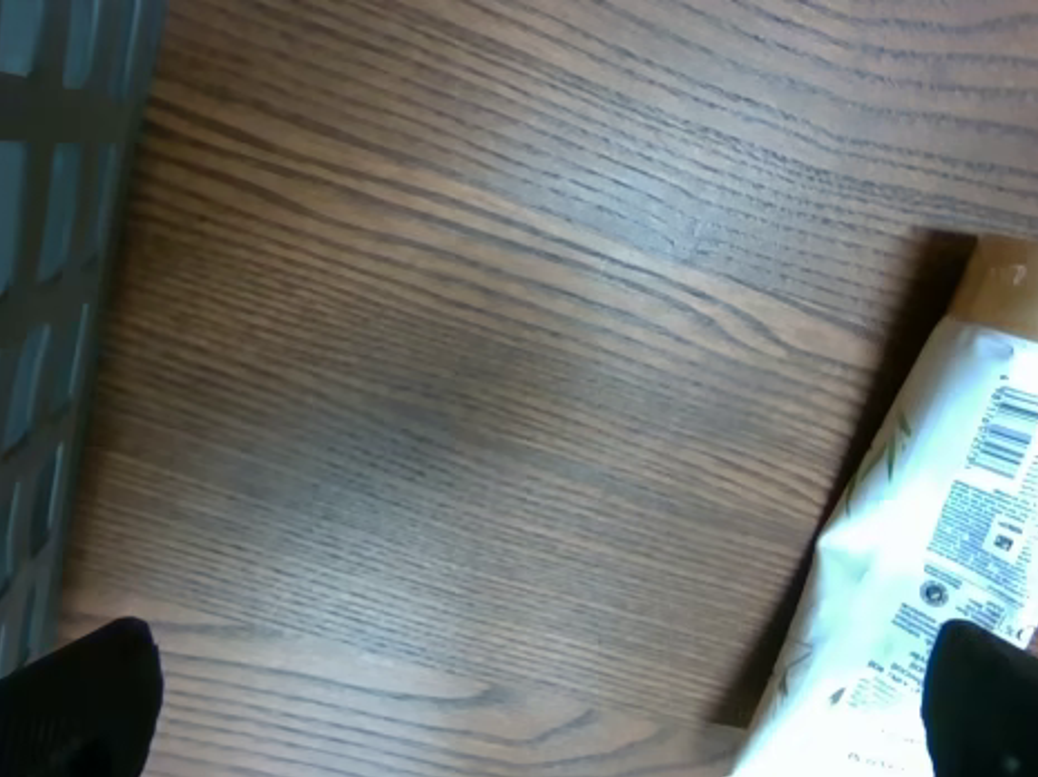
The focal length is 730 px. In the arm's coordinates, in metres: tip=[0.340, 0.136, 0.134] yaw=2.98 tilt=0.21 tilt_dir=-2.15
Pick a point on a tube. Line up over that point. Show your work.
Tube: pixel (940, 548)
Spot straight below the gripper: (490, 391)
Offset right in the picture ≈ 0.149 m
Offset up in the picture ≈ -0.051 m
Picture right, in the arm's axes = (cos(yaw), sin(yaw)) = (cos(2.98), sin(2.98)) = (-0.987, 0.161)
Picture up, in the arm's axes = (-sin(yaw), cos(yaw)) = (-0.161, -0.987)
Move = offset right * picture right + offset up * picture up = 0.149 * (-0.987, 0.161) + (-0.051) * (-0.161, -0.987) = (-0.139, 0.074) m
Target = tip + move = (0.340, 0.136) + (-0.139, 0.074) = (0.201, 0.210) m
Distance to move = sqrt((-0.139)^2 + 0.074^2) = 0.157 m
Lined up already (within 0.02 m)? 0.157 >= 0.02, so no
